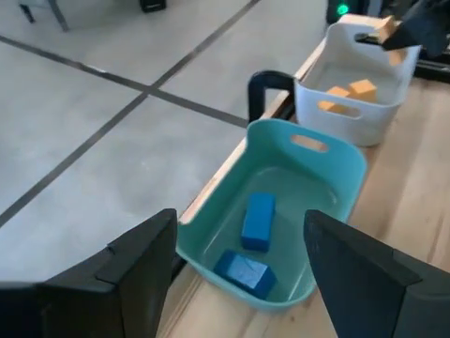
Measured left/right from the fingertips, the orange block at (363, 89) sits 20.5 centimeters to the right.
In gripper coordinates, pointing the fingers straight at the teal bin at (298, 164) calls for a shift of 9.3 centimeters to the right and 7.1 centimeters down.
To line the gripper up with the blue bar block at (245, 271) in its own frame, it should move 1.7 centimeters to the right and 15.1 centimeters down.
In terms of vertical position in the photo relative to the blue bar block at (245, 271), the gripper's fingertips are further up.
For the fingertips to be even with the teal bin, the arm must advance 27.9 centimeters.
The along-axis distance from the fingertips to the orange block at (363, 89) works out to 37.1 centimeters.
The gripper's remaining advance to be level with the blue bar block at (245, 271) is 16.7 centimeters.
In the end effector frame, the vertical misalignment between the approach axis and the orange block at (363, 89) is 1.7 centimeters up.
